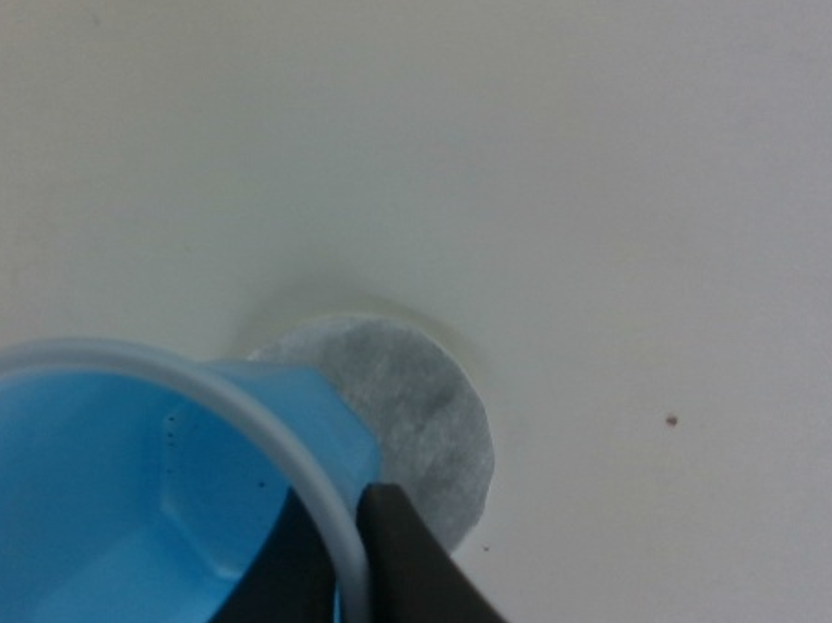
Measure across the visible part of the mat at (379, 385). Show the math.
Physical size ≈ 7.4 cm
Opposite edges: (316, 323), (487, 491)
Size in the image = √((487 - 316)² + (491 - 323)²) = 240 px
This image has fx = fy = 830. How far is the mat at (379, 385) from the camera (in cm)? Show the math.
Distance = focal length × physical size / size in the image = 830 × 7.4 / 240 = 25.6 cm
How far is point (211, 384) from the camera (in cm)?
20.7
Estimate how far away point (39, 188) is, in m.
0.27
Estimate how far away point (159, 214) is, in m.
0.26
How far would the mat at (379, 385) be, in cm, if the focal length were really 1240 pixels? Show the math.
Distance = focal length × physical size / size in the image = 1240 × 7.4 / 240 = 38.2 cm
